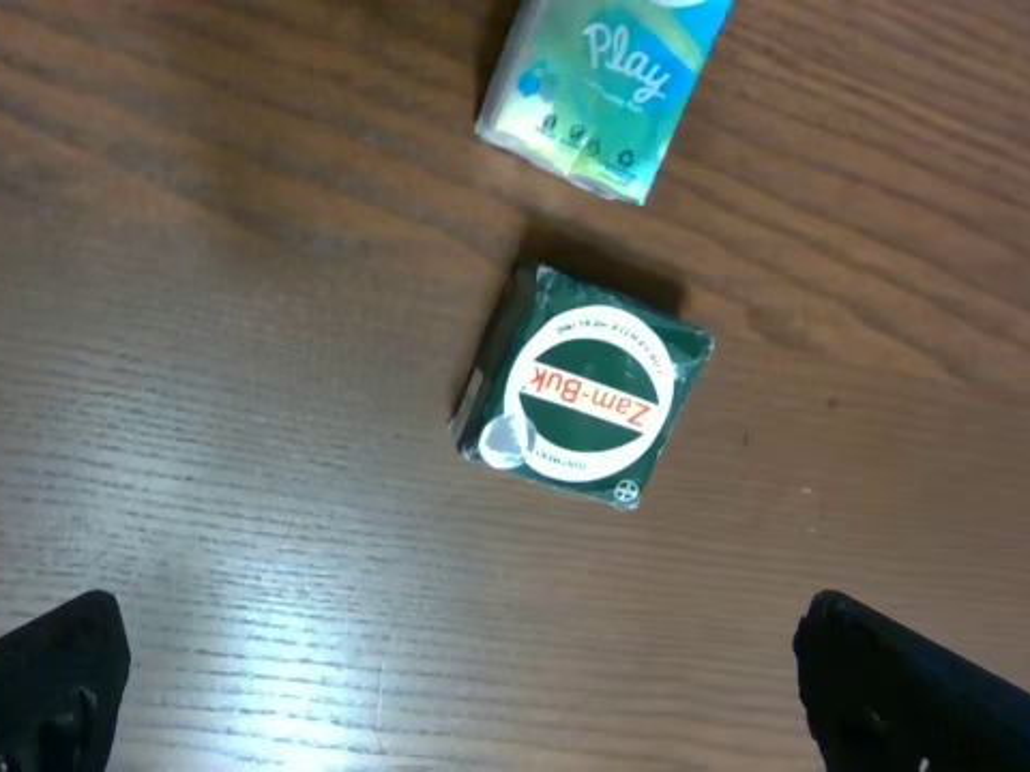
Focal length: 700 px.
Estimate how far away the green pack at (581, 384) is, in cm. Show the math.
Real size ≈ 6.1 cm
Edges: (542, 483), (618, 293)
Size in the image = √((618 − 542)² + (483 − 293)²) = 205 px
Distance from the camera = focal length × real size / size in the image = 700 × 6.1 / 205 = 20.8 cm
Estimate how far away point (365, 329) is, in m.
0.216
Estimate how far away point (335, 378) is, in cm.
21.8
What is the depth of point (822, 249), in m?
0.248
